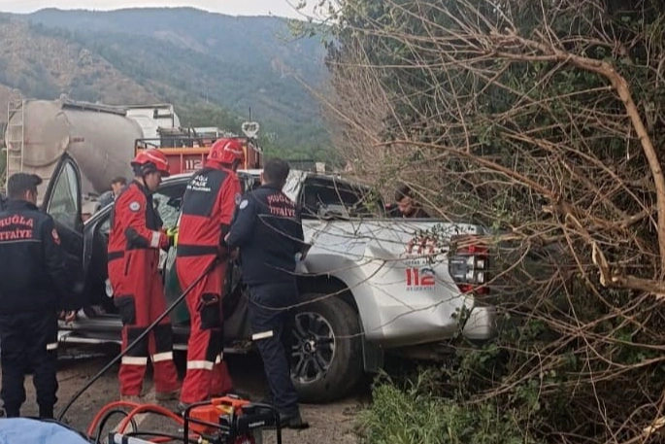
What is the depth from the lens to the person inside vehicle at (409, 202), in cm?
565.6
